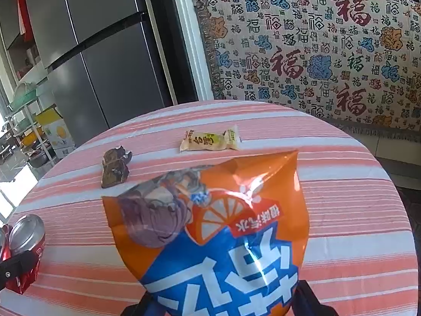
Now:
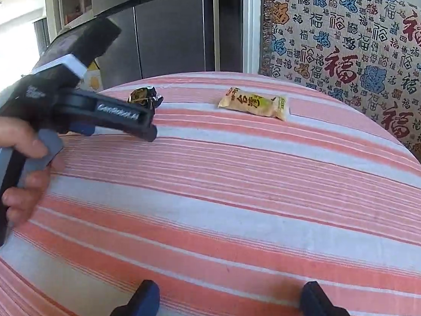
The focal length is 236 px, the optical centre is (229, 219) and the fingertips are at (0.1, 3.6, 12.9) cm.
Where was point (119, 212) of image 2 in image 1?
[110, 267]
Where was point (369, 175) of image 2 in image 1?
[316, 182]
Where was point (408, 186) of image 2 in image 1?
[354, 180]
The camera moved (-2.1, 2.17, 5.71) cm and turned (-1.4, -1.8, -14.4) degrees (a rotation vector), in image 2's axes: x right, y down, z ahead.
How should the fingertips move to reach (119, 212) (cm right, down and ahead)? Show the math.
Match in image 1: (110, 267)
Lens distortion: too large to triangulate
Depth ≈ 16.4 cm
Right of the camera ≈ -8.3 cm
Down from the camera ≈ -0.5 cm
Offset = (right, down, depth) − fingertips = (-8.3, -0.5, 16.4) − (0.1, 3.6, 12.9) = (-8.4, -4.1, 3.5) cm
Is that point where the fingertips would close? no
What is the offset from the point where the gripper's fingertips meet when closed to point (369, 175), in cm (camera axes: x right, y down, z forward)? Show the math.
Match in image 1: (316, 182)
Lens distortion: too large to triangulate
Depth ≈ 20.1 cm
Right of the camera ≈ 13.9 cm
Down from the camera ≈ -4.4 cm
Offset = (right, down, depth) − fingertips = (13.9, -4.4, 20.1) − (0.1, 3.6, 12.9) = (13.8, -8.0, 7.2) cm
Is that point where the fingertips would close? no
